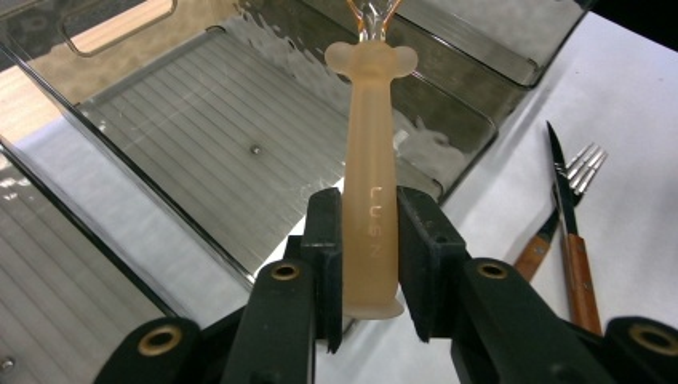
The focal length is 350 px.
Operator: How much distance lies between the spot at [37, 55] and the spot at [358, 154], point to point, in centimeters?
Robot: Around 26.0 cm
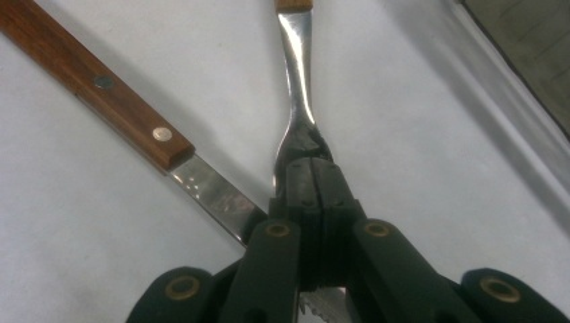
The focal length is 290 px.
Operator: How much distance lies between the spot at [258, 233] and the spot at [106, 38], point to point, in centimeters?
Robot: Around 10.3 cm
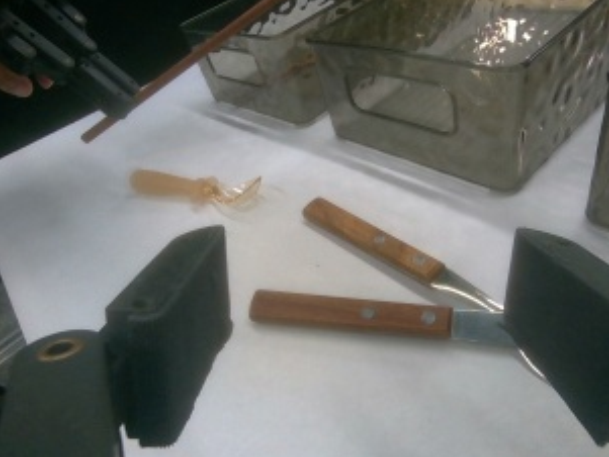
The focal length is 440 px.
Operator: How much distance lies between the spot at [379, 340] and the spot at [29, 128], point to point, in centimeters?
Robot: Around 119.8 cm
